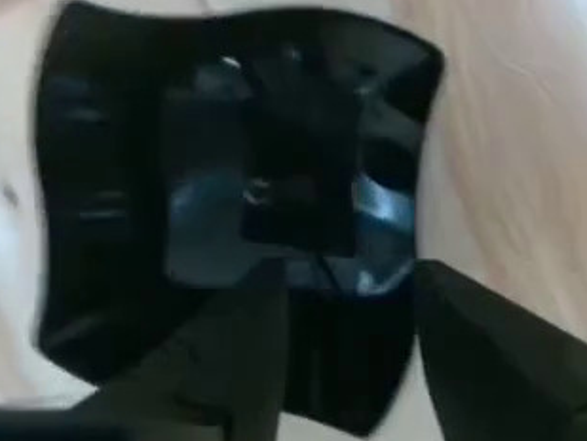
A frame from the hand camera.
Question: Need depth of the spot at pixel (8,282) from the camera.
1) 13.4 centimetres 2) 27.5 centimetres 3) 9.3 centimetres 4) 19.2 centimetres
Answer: 4) 19.2 centimetres

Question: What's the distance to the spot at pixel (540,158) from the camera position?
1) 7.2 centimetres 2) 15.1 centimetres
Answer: 2) 15.1 centimetres

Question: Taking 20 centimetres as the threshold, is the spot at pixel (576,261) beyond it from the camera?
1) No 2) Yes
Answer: 1) No

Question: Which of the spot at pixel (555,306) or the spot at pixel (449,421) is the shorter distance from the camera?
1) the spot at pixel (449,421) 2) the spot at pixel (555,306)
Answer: 1) the spot at pixel (449,421)

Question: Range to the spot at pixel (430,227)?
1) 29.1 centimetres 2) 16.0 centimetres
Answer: 2) 16.0 centimetres

